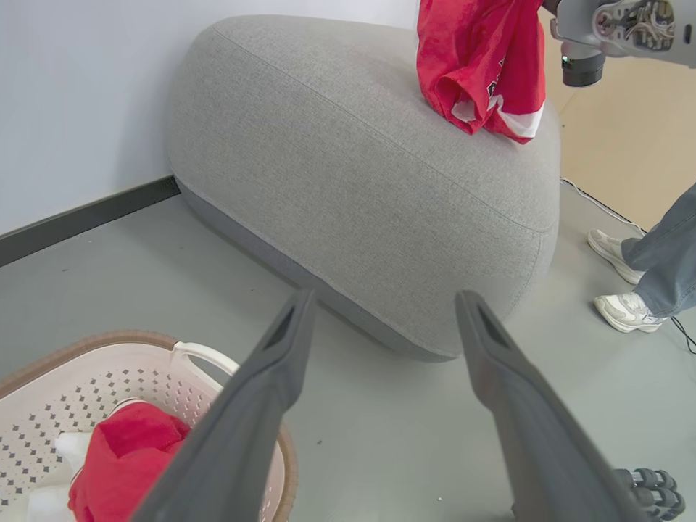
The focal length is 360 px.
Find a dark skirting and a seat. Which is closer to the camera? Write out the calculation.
Dark skirting: at (51, 233), depth ≈ 46.7 cm
Seat: at (362, 166), depth ≈ 40.8 cm
Depths: 40.8 < 46.7
Closer: seat
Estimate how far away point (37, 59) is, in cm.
34.5
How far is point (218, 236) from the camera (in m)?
0.611
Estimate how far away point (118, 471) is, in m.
0.244
